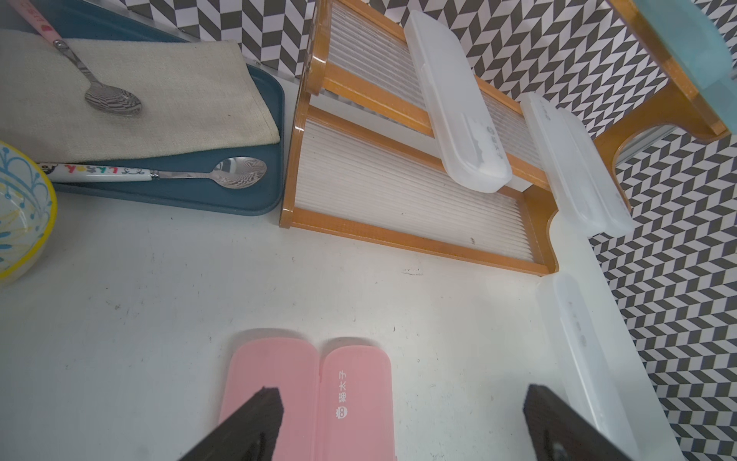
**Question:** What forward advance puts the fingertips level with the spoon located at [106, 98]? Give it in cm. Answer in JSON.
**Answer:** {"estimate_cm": 21.8}

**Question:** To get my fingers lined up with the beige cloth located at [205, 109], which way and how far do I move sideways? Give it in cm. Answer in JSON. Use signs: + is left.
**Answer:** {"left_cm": 21.0}

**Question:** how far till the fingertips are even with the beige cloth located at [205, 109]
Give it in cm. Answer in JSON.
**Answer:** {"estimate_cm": 26.8}

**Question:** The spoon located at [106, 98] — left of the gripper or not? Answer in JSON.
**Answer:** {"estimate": true}

